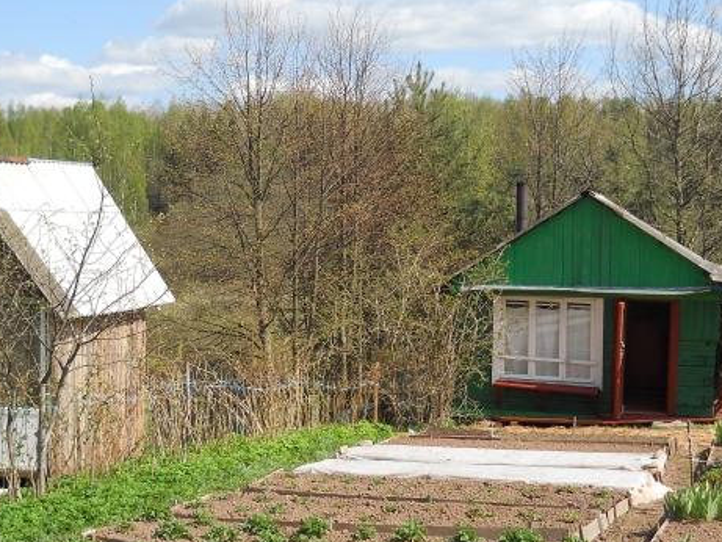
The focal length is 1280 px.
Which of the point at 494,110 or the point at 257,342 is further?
the point at 494,110

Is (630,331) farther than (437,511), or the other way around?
(630,331)

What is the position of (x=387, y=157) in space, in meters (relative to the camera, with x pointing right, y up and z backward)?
(0.54, 2.33, -26.34)

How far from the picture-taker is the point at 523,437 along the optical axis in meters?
18.2

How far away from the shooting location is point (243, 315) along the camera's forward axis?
23.7 metres

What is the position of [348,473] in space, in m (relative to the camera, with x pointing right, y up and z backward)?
(-0.14, -2.29, -14.36)

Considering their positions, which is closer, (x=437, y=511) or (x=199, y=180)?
(x=437, y=511)

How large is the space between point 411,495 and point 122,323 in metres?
6.46

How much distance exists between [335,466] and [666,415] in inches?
314

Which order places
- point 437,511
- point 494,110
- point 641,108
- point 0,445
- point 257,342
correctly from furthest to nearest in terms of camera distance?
point 494,110
point 641,108
point 257,342
point 0,445
point 437,511

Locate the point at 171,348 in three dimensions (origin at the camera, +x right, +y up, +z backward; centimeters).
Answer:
(-339, -139, -2273)

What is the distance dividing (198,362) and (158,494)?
8.42 metres

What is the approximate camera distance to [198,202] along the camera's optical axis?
2393 centimetres

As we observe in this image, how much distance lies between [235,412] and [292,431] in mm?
968

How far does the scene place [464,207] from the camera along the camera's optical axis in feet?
111

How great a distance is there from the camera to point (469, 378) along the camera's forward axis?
21738 mm

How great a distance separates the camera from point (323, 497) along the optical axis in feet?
42.2

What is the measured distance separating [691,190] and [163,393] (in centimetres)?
1938

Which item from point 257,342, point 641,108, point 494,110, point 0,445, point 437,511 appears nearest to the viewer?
point 437,511

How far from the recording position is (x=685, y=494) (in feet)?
38.8

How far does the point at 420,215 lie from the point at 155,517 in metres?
15.5

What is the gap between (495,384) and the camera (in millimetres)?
21740

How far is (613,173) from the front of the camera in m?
35.7
